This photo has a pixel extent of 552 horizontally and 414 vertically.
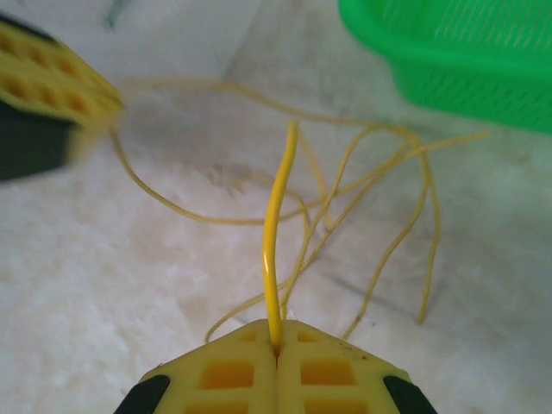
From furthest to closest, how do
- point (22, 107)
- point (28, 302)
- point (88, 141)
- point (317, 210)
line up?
point (28, 302) → point (317, 210) → point (88, 141) → point (22, 107)

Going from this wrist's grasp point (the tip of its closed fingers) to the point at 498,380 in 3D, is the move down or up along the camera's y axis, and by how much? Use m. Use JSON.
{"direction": "down", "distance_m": 0.063}

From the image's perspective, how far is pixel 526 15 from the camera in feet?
0.864

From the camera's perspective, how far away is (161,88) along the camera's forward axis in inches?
14.40

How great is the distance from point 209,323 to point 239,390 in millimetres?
208

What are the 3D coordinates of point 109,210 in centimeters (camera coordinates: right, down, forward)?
(-16.2, -0.1, 32.6)

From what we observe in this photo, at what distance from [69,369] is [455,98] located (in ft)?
1.178

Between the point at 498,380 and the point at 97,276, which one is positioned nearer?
the point at 498,380

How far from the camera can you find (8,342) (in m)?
0.306

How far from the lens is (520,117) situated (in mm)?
212

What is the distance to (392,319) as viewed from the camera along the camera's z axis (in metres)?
0.221

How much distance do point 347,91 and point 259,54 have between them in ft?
0.348

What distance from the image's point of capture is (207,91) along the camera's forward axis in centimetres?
34.3

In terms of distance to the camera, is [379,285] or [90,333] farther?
[90,333]

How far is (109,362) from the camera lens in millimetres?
269

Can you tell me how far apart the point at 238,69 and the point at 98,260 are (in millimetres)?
227

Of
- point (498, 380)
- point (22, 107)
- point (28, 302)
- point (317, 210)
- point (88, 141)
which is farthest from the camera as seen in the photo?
point (28, 302)

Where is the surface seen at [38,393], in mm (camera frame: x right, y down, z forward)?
(-197, 152, 278)

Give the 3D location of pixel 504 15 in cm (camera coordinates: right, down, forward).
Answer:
(18.3, -15.6, 26.9)

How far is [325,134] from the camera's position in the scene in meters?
0.285

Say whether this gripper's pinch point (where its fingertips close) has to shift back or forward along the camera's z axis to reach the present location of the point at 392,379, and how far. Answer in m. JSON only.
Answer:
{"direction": "back", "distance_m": 0.031}

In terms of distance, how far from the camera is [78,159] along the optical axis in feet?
0.525

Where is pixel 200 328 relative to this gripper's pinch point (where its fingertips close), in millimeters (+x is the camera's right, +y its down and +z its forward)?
(-58, 54, 164)

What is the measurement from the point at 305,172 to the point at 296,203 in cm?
2.8

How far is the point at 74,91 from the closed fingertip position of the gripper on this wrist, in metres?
0.137

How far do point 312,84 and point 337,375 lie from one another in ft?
0.917

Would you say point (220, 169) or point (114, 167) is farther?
point (114, 167)
